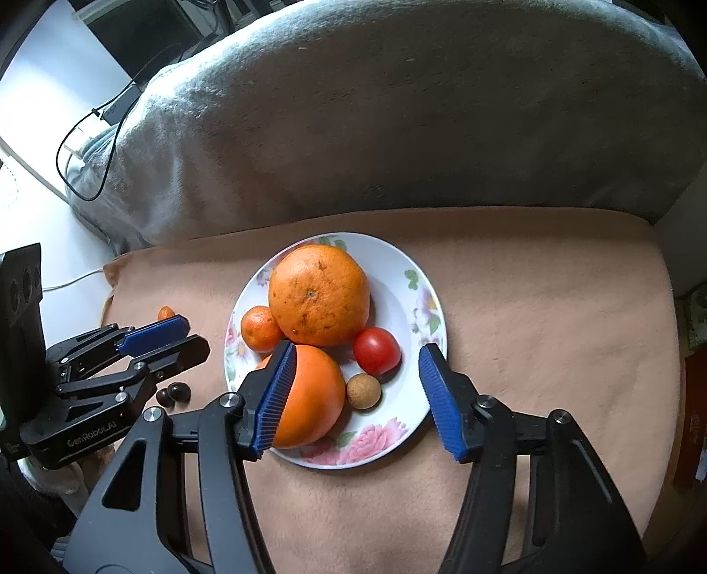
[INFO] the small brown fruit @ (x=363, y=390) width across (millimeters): 24
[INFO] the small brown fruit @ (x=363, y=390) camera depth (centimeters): 17
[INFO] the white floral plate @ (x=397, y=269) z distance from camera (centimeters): 19
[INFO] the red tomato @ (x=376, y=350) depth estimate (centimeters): 17
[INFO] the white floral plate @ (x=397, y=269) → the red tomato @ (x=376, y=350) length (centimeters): 6
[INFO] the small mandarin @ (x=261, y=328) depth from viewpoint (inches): 8
